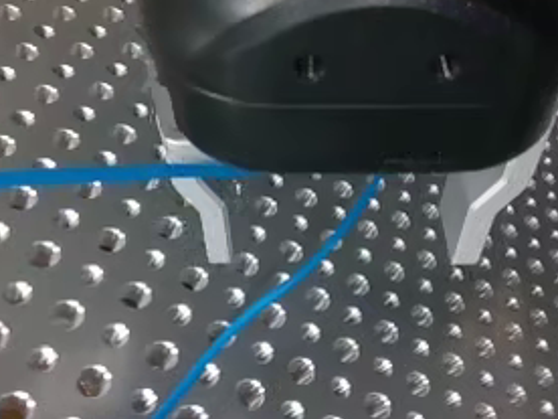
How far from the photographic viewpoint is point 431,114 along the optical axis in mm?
84

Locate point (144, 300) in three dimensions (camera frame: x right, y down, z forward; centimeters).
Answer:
(-4.0, 2.7, 18.5)

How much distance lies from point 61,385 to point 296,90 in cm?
11.7

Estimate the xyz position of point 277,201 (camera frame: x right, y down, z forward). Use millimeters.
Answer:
(0, -3, 233)

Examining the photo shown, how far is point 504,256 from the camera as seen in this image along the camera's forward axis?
0.272 metres

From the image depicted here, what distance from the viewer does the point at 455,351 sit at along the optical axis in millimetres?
226

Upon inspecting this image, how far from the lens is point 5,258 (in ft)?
0.573

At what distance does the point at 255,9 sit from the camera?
0.073 metres

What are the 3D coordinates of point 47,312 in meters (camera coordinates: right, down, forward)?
(-0.064, 0.028, 0.171)

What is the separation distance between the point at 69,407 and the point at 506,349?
0.164 m

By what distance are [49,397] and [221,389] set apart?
47 mm

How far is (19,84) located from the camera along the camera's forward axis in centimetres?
21.2

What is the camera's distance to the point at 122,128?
0.725ft

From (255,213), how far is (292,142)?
5.36 inches

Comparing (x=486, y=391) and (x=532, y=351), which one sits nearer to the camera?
(x=486, y=391)

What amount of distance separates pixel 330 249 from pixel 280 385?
60 millimetres

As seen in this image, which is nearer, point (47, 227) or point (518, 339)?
point (47, 227)

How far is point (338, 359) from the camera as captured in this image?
0.203 meters

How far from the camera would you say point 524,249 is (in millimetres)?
281

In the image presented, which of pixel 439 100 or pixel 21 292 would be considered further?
pixel 21 292

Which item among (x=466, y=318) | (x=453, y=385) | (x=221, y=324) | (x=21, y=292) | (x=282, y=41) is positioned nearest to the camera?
(x=282, y=41)

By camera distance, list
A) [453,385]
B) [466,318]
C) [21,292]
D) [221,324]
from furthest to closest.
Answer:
[466,318]
[453,385]
[221,324]
[21,292]
